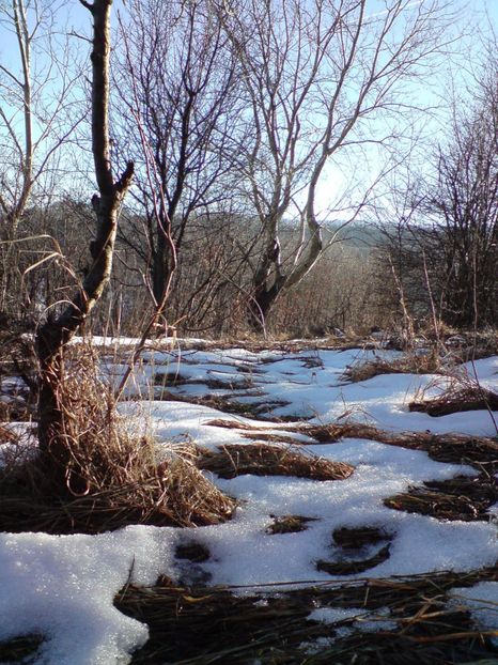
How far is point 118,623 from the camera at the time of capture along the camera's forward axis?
4.32 feet

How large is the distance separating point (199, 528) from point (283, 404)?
1847 mm

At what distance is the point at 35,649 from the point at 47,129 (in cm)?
1026

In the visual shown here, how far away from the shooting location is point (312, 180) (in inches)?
476

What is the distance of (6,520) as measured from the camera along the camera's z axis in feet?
5.85

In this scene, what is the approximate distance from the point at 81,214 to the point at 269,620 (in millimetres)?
10362

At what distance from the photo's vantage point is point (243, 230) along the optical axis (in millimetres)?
11945

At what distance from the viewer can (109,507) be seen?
180 cm

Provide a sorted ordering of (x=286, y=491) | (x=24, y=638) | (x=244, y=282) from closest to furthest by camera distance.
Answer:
(x=24, y=638) → (x=286, y=491) → (x=244, y=282)

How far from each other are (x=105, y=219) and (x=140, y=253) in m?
9.10

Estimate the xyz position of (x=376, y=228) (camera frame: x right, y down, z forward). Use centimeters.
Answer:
(267, -218, 1225)

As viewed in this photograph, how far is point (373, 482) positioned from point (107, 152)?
1.46 metres

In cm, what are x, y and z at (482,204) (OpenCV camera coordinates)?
(406, -222, 1018)

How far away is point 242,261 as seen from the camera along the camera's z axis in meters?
10.5

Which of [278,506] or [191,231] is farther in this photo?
[191,231]

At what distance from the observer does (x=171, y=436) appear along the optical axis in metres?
2.44

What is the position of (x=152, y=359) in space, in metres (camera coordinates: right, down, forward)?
(-0.35, 0.10, 2.12)

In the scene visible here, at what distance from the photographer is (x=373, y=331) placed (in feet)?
25.2

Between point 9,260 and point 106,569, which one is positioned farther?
point 9,260

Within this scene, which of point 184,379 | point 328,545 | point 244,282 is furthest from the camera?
point 244,282

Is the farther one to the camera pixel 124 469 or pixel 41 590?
pixel 124 469

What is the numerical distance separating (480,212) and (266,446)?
9.10 m

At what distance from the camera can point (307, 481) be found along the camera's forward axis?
2.13 metres
